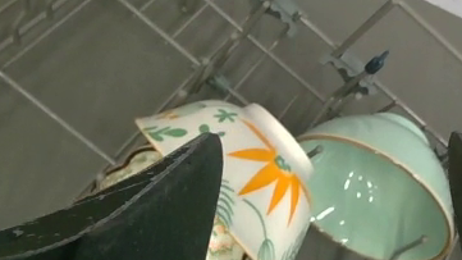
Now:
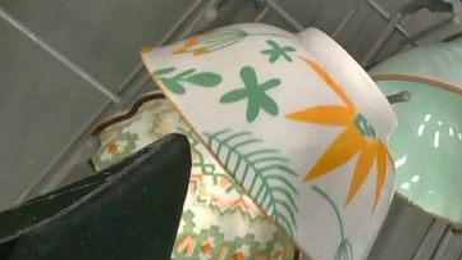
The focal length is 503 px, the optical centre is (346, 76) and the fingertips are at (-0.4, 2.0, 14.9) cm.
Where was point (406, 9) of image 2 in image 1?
[337, 94]
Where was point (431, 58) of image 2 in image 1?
[343, 124]
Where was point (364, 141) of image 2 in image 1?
[281, 173]
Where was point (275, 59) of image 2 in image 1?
[223, 120]
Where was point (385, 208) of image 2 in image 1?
[300, 223]
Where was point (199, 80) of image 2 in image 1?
[172, 133]
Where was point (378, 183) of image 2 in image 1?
[292, 203]
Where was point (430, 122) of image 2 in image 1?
[353, 177]
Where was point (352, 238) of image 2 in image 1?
[273, 239]
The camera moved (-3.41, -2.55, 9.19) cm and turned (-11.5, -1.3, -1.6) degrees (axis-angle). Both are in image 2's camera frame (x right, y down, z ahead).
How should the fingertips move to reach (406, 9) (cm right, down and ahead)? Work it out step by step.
In image 1: (337, 94)
Lens distortion: small
Without the rotation = (337, 94) rotated by (11.5, 1.3, 1.6) degrees = (349, -8)
Disparity in x = 349 - 406 = -57 px
Pixels from centre = 349 - 346 = 3 px
Depth = (focal length × move right - pixels from centre × move ahead) / disparity = (503 × (-3.41) - 3 × 9.19) / (-57) = (-1715.23 - 27.57) / (-57) = -1742.8 / (-57) = 30.6 cm
Right of the camera = (x - centre x) × depth / focal length = (406 - 346) × 30.6 / 503 = 3.7 cm
Down from the camera = (y - centre y) × depth / focal length = (9 - 76) × 30.6 / 503 = -4.1 cm
From the fingertips = (right, down, depth) - fingertips = (3.7, -4.1, 30.6) - (-0.4, 2.0, 14.9) = (4.1, -6.1, 15.7) cm
Would closing now pinch that exact spot? no
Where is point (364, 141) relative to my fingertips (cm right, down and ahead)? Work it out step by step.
In image 1: (281, 173)
Lens distortion: small
Without the rotation = (281, 173) rotated by (11.5, 1.3, 1.6) degrees = (292, 69)
Disparity in x = 292 - 364 = -72 px
Pixels from centre = 292 - 346 = -54 px
Depth = (focal length × move right - pixels from centre × move ahead) / disparity = (503 × (-3.41) - (-54) × 9.19) / (-72) = (-1715.23 - (-496.26)) / (-72) = -1218.97 / (-72) = 16.9 cm
Right of the camera = (x - centre x) × depth / focal length = (364 - 346) × 16.9 / 503 = 0.6 cm
Down from the camera = (y - centre y) × depth / focal length = (141 - 76) × 16.9 / 503 = 2.2 cm
From the fingertips = (right, down, depth) - fingertips = (0.6, 2.2, 16.9) - (-0.4, 2.0, 14.9) = (1.0, 0.2, 2.0) cm
Would closing now pinch that exact spot? maybe
